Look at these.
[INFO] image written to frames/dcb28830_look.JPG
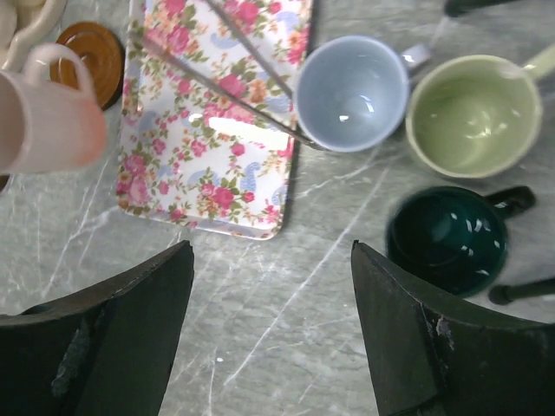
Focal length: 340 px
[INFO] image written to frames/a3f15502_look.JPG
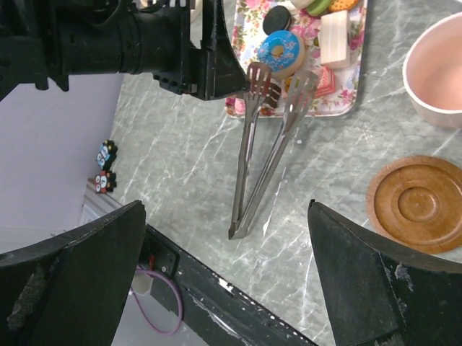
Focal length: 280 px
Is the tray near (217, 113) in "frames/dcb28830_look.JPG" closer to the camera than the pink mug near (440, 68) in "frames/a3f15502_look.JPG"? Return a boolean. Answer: False
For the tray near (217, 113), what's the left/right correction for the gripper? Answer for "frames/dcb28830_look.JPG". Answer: Left by 7.2 centimeters
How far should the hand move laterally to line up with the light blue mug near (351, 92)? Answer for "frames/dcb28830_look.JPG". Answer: Right by 6.8 centimeters
